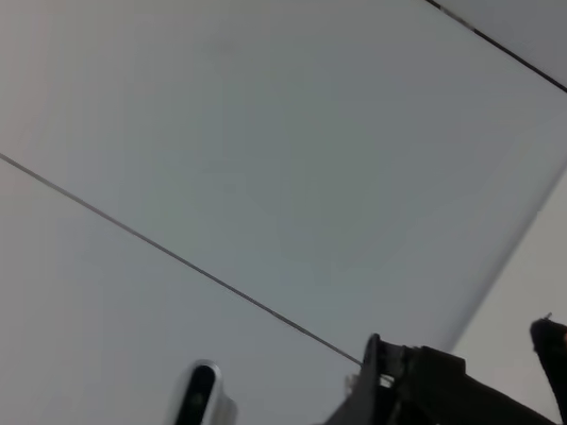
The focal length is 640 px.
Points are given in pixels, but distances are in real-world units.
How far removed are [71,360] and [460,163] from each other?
51.4cm

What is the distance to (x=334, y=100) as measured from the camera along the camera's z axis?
2.506 ft

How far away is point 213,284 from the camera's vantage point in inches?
29.96

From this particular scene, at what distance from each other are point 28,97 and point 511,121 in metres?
0.566

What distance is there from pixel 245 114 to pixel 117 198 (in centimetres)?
17.7

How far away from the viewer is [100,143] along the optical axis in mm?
737

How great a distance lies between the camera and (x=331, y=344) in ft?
2.568

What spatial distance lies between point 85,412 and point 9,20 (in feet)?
1.493

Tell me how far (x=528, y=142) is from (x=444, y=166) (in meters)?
0.107

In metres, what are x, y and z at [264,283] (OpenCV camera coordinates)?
(-0.023, 0.084, 0.768)

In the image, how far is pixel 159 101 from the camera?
0.742 meters

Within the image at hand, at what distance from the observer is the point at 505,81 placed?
0.783m

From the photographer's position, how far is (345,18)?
760 millimetres

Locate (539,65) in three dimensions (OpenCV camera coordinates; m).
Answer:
(0.304, -0.175, 0.772)

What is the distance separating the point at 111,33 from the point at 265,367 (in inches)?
16.87

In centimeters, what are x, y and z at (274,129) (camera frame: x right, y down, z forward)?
(-1.0, -9.9, 75.8)

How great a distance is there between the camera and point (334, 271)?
77.7 centimetres

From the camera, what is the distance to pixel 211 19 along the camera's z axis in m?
0.743
